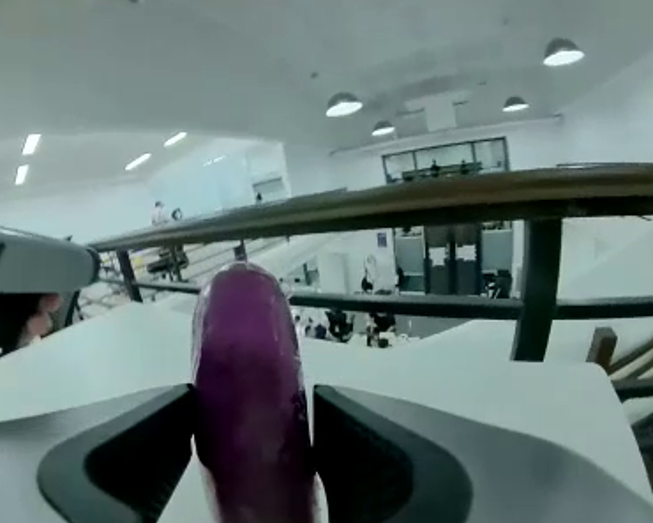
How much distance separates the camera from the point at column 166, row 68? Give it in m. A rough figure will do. 2.23 m
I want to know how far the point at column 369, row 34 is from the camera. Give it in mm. 3580 mm
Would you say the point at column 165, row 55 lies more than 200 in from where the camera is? no
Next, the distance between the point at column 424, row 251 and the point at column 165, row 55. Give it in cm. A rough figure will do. 781 cm
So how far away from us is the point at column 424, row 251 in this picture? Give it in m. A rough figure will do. 8.12 m
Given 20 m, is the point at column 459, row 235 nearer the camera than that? yes
